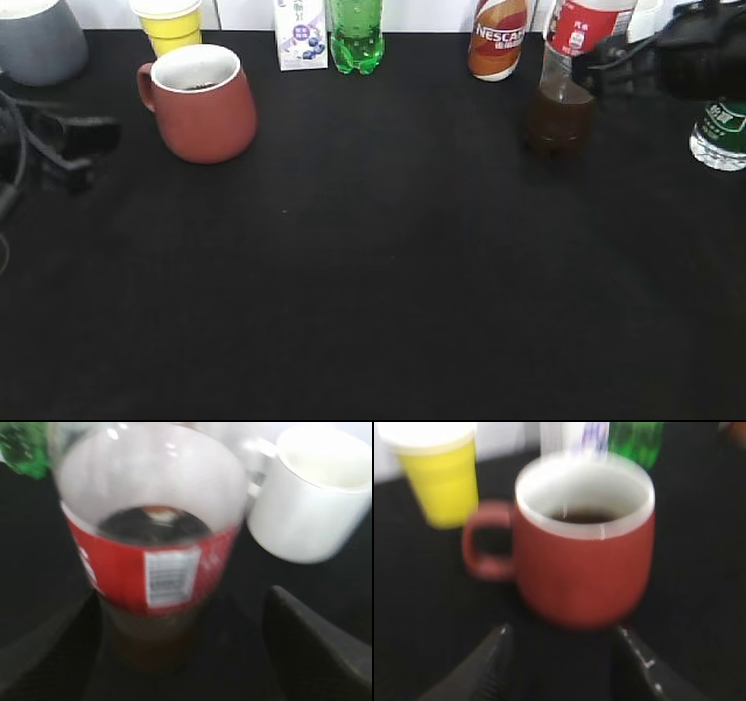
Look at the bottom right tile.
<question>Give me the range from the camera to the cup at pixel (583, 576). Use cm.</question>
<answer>Close to 18.5 centimeters.</answer>
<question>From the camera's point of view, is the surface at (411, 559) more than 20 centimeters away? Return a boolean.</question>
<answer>true</answer>
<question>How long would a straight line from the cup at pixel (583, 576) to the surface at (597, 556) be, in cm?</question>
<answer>Somewhere around 1.5 centimeters.</answer>
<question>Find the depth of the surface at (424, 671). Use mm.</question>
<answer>Looks like 204 millimeters.</answer>
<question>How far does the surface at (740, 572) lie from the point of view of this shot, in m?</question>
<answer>I'd estimate 0.257 meters.</answer>
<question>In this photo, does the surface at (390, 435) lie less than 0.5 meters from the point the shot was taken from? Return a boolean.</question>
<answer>true</answer>
